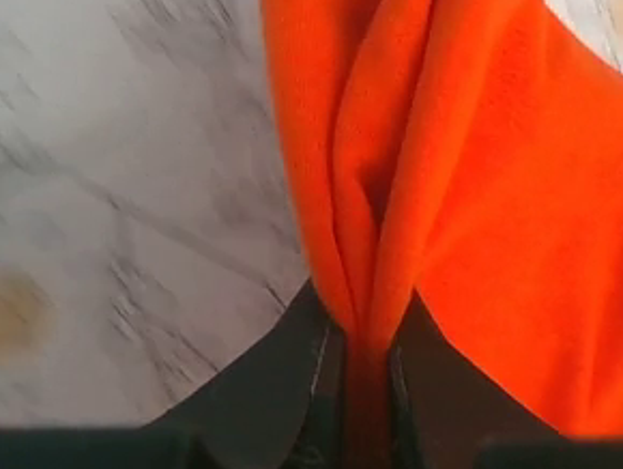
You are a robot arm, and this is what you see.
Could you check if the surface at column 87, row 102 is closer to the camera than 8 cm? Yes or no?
no
